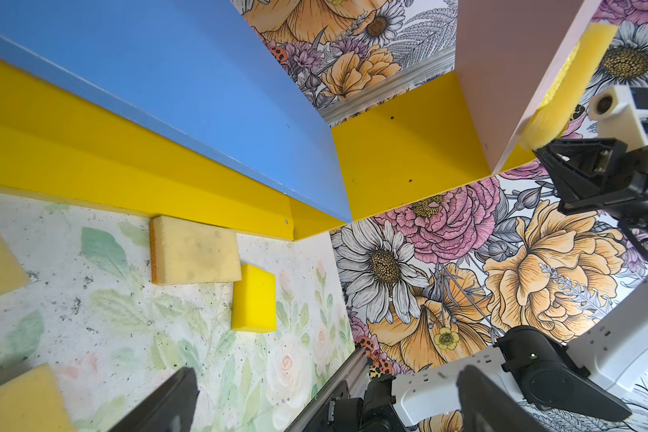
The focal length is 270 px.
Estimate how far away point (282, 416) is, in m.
0.416
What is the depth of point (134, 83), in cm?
15.7
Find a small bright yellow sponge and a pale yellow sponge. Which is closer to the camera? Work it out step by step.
Small bright yellow sponge: at (255, 290), depth: about 39.4 cm
Pale yellow sponge: at (193, 250), depth: about 31.7 cm
Compare the depths: 31.7 < 39.4
Answer: pale yellow sponge
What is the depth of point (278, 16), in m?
0.584
